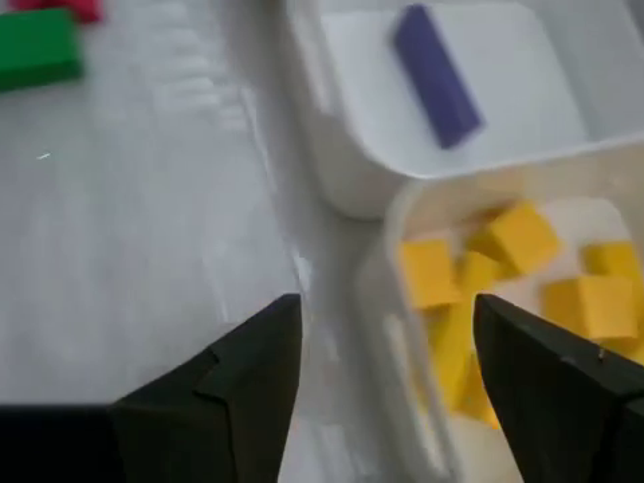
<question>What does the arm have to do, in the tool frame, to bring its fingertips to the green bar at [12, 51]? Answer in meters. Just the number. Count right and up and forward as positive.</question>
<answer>(-0.157, 0.068, 0.114)</answer>
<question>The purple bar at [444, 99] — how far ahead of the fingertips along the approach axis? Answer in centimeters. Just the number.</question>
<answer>14.7</answer>
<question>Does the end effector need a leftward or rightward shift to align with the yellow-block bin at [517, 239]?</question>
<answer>right</answer>
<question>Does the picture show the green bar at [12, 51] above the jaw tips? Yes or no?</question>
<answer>Yes.</answer>
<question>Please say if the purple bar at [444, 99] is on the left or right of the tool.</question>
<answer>right</answer>
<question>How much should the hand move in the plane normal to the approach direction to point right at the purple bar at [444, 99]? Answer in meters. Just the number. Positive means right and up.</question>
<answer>(0.046, 0.046)</answer>
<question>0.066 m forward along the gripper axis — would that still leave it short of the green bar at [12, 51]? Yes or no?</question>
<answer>Yes.</answer>
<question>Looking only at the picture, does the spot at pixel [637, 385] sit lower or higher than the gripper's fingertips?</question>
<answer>Lower.</answer>
